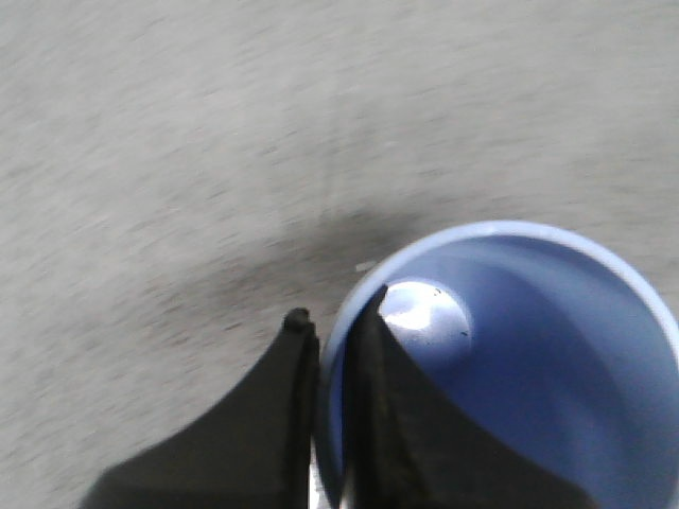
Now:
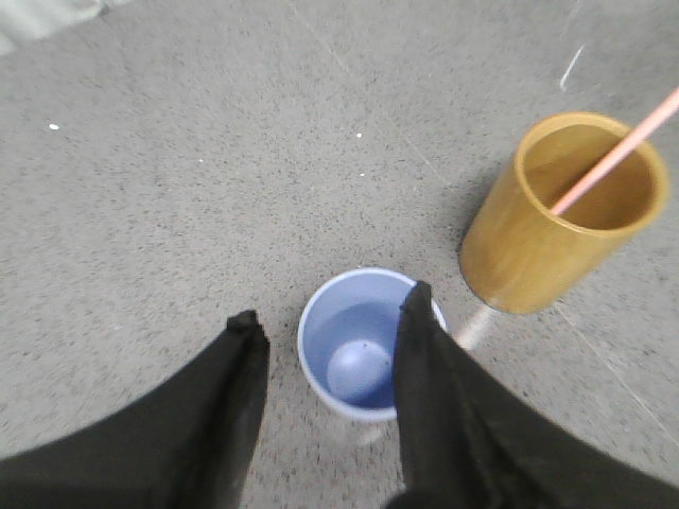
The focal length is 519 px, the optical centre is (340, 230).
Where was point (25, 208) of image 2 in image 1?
out of view
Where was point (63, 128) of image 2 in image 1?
out of view
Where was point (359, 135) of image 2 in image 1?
out of view
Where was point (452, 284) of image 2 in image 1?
out of view
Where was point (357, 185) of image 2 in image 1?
out of view
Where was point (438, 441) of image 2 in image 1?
on the gripper
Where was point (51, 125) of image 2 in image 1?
out of view
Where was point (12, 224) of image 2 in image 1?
out of view
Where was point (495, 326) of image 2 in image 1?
out of view
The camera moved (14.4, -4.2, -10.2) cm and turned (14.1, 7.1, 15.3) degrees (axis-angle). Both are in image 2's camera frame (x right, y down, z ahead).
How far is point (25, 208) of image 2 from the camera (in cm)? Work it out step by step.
Same point in image 1: out of view, so can't triangulate
Depth: about 41.7 cm
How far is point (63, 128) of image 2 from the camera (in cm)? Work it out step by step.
Same point in image 1: out of view, so can't triangulate
Depth: about 45.1 cm
